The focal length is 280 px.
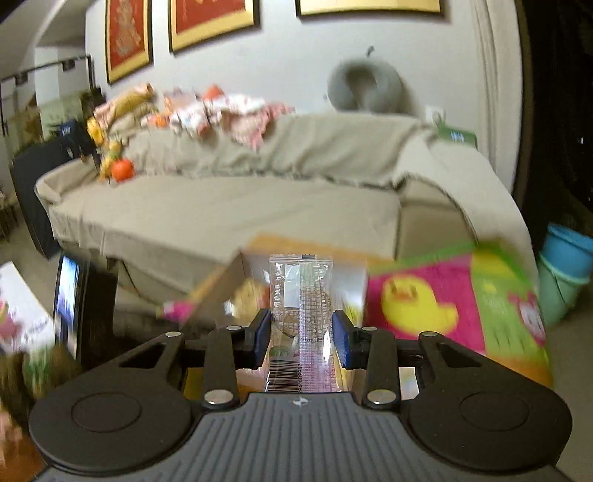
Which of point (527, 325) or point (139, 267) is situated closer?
point (527, 325)

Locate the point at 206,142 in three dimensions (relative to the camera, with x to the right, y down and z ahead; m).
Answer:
(-0.472, -0.542, 1.251)

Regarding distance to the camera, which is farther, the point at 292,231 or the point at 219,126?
the point at 219,126

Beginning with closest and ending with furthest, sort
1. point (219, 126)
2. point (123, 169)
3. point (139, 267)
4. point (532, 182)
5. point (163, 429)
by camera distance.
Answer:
point (163, 429) < point (532, 182) < point (139, 267) < point (219, 126) < point (123, 169)

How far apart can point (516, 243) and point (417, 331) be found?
0.246 metres

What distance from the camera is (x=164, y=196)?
1.054 m

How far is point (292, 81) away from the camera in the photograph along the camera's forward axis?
3.789ft

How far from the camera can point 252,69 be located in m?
1.194

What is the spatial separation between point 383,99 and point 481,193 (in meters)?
0.726

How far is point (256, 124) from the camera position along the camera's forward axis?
1.098 metres

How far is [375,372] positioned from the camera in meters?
0.067

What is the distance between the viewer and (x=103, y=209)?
41.92 inches

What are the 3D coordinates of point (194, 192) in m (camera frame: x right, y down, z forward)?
(-0.434, -0.236, 1.047)

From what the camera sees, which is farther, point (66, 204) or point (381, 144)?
point (66, 204)

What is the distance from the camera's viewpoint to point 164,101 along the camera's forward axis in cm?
133.2

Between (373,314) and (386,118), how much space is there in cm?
83.9

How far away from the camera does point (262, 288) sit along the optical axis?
1.205 ft

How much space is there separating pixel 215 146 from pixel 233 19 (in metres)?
0.744

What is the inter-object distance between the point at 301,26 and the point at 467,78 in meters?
0.790

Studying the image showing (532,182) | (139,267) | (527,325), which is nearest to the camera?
(527,325)

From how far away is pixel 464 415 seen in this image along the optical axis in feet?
0.144

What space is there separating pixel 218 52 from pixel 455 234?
4.965 feet

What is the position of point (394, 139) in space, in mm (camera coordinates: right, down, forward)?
(346, -409, 921)
